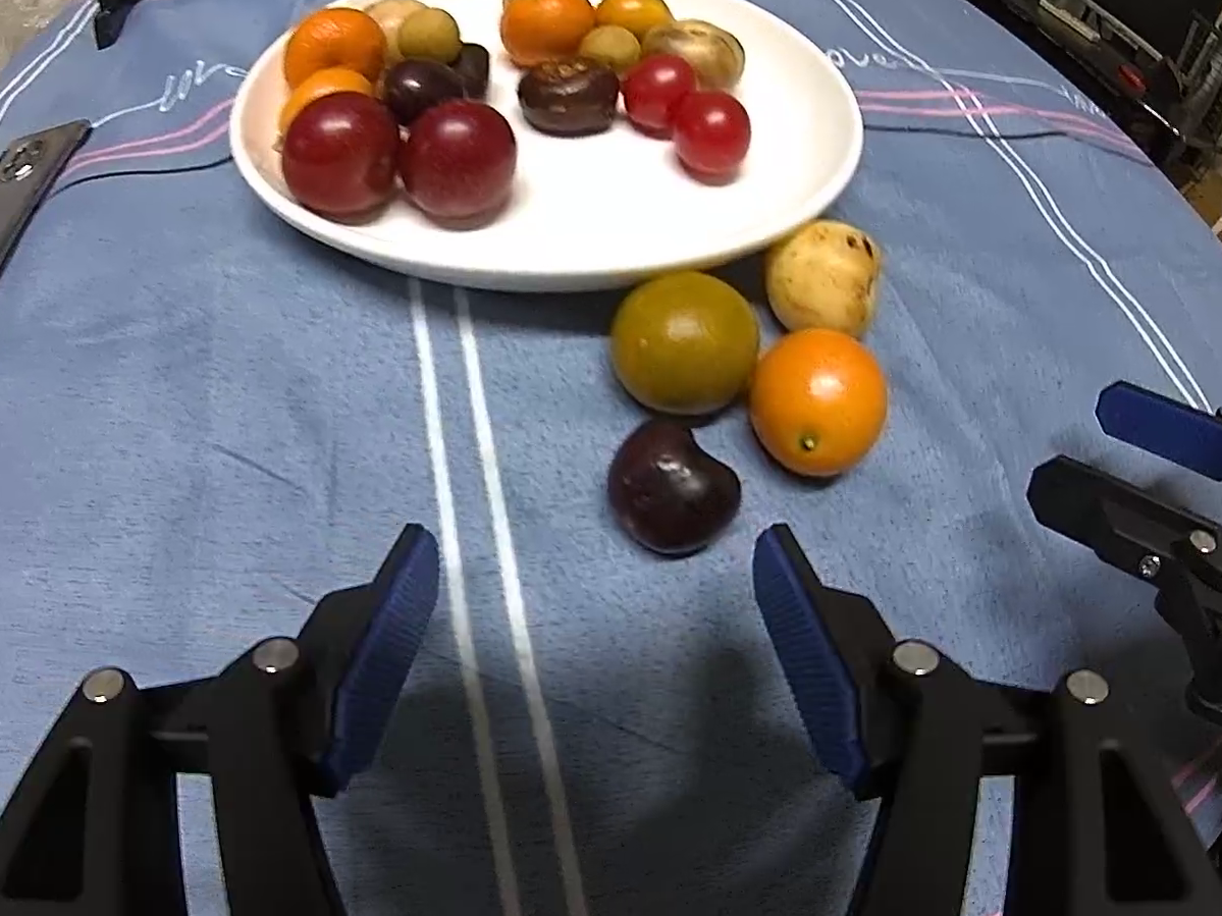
[INFO] which nearer the white plate at (601, 211) or the small dark glossy fruit at (675, 496): small dark glossy fruit
[INFO] the small dark glossy fruit at (675, 496) real width (millimeters): 31
[INFO] distance between the blue cloth at (194, 418) and the white plate at (601, 211) (millimeters): 150
[INFO] the blue cloth at (194, 418) distance from lens (millimeters): 158
